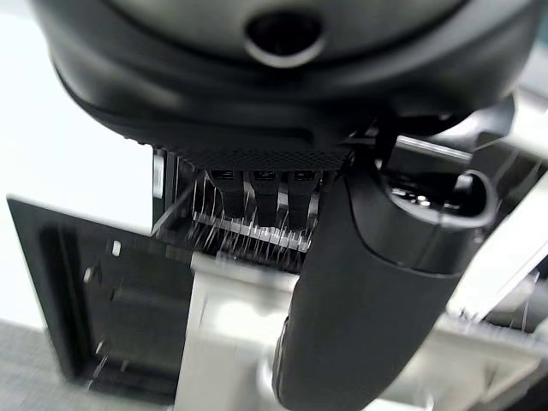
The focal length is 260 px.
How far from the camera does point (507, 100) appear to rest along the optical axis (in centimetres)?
6.6

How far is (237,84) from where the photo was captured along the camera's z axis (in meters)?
0.054

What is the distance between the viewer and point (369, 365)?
8.7 centimetres

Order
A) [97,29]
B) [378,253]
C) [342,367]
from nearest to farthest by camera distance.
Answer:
[97,29] < [378,253] < [342,367]

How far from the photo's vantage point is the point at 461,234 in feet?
0.211

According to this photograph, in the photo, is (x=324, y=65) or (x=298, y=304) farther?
(x=298, y=304)

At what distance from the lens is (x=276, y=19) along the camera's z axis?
47 mm

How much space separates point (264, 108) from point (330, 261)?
49 millimetres

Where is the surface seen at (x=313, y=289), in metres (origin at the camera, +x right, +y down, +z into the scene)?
(0.010, 0.025, 0.090)

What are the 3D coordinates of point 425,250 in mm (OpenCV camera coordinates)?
(35, 8, 65)

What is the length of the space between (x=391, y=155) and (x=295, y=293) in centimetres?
6.3

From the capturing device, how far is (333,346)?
92 millimetres

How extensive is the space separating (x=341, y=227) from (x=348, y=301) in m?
0.024

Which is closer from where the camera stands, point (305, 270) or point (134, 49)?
point (134, 49)

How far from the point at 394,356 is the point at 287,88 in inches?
3.38

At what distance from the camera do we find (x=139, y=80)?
0.174ft

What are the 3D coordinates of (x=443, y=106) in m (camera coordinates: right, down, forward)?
(0.035, -0.024, 0.057)

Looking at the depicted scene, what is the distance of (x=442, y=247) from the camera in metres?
0.065

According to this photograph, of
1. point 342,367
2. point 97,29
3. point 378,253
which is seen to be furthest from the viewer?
point 342,367

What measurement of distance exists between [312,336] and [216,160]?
7.5cm

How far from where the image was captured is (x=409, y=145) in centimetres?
6.3

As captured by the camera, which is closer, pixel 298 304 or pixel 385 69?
pixel 385 69
